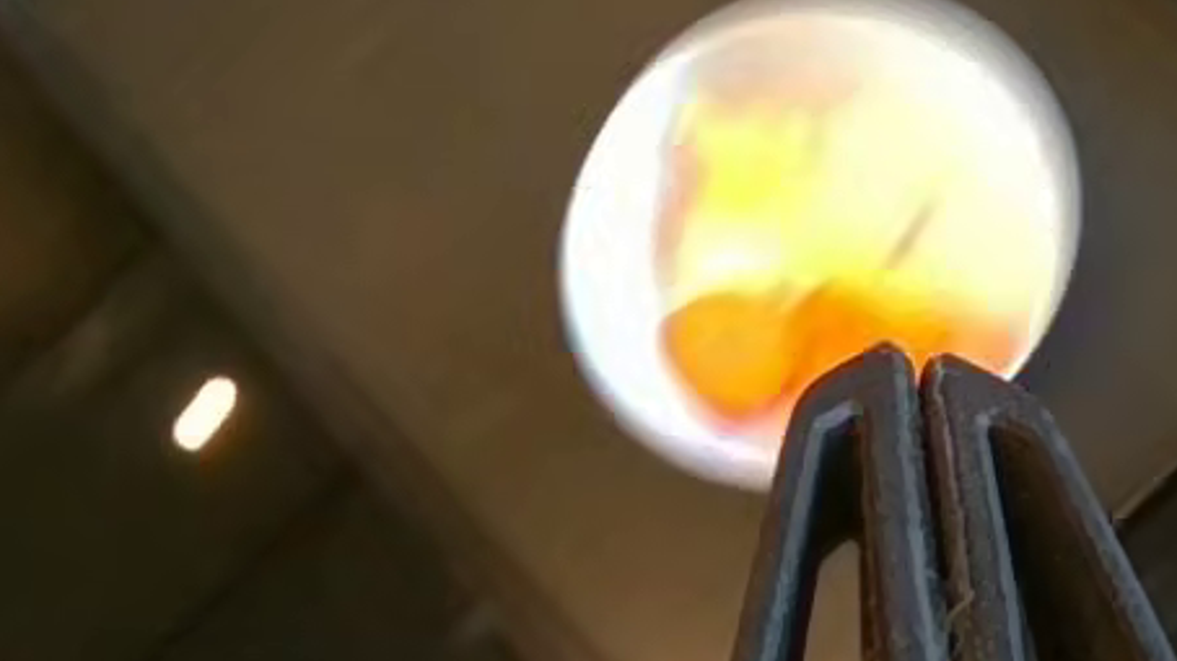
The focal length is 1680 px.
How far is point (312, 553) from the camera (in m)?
0.457
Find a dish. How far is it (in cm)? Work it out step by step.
Pixel: (820, 159)
Opposite edges: (566, 328), (1057, 104)
Span in the image = √((1057 - 566)² + (328 - 104)²) = 540 px
Real span ≈ 12.9 cm
Depth = focal length × real span / span in the image = 1680 × 12.9 / 540 = 40.1 cm
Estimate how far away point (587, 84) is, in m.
0.459
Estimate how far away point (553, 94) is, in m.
0.460
